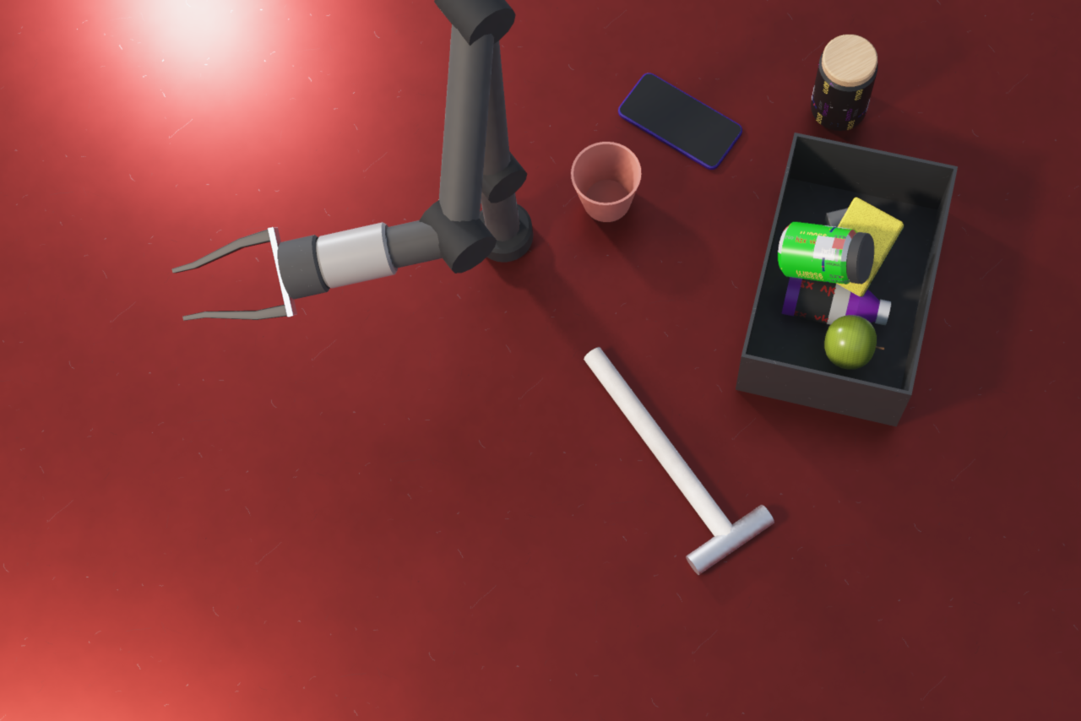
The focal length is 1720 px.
Report the depth value at the phone @ x=680, y=121.
A: 4.0 ft B: 7.3 ft
-> B
How far are the phone @ x=680, y=121 and pixel x=804, y=311 from each other?
A: 1.0 ft B: 1.7 ft C: 0.4 ft D: 0.7 ft
-> A
The jar @ x=826, y=253 is how far from the hammer @ x=681, y=473?
A: 0.7 ft B: 1.0 ft
-> B
Is pixel x=1079, y=414 more distant from the camera than 4 ft?
A: No B: Yes
-> B
